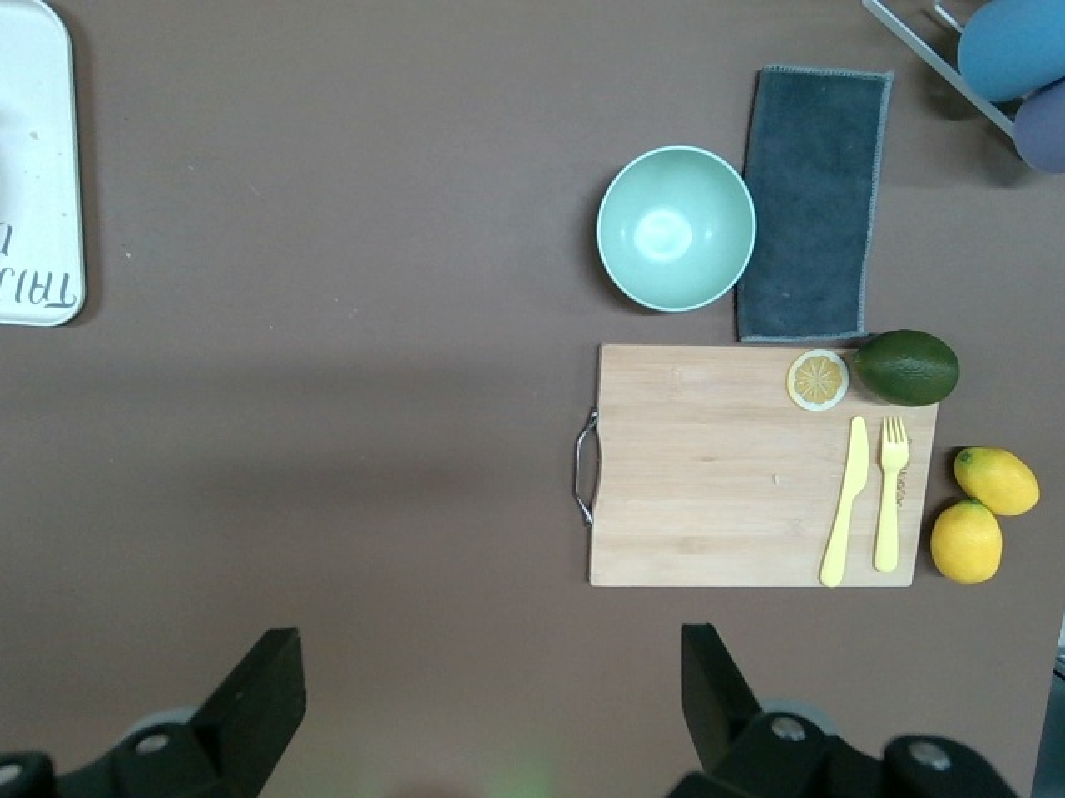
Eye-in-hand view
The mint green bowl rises 4 cm from the table.
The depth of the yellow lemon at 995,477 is 59 cm.
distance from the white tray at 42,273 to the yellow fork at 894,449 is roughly 79 cm
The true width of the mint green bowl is 13 cm.
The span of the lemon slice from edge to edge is 6 cm.
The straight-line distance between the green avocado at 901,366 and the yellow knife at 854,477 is 13 cm.
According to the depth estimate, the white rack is 55 cm from the camera.
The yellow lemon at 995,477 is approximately 5 cm in width.
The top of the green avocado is 7 cm above the table.
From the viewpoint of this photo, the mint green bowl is 57 cm away.
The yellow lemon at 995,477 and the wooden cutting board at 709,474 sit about 26 cm from each other.
